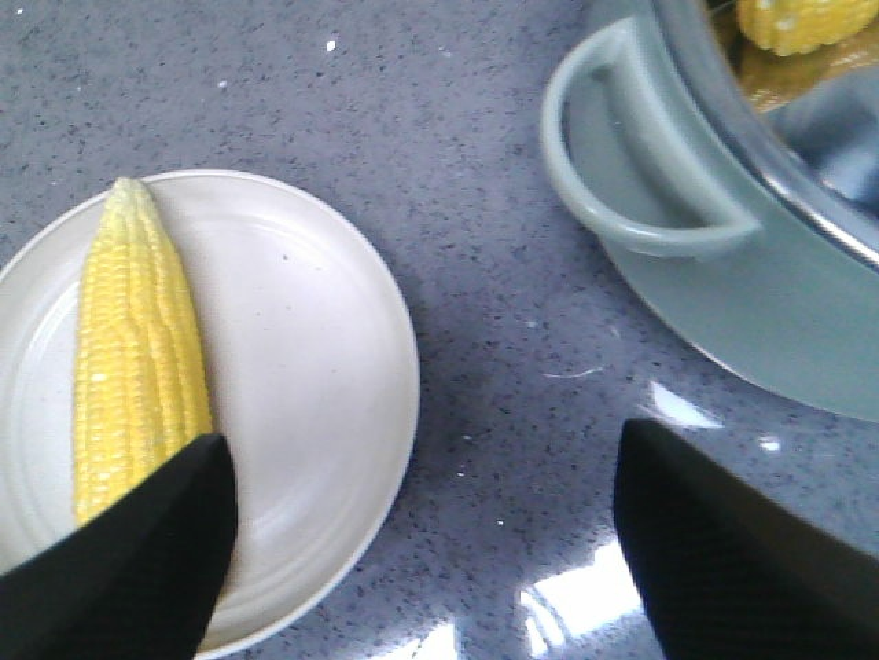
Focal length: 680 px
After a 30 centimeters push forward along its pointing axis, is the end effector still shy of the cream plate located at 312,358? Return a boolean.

false

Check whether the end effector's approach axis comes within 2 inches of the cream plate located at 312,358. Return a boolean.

false

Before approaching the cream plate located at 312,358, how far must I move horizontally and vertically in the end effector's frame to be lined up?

4.6 centimeters to the left, 6.3 centimeters down

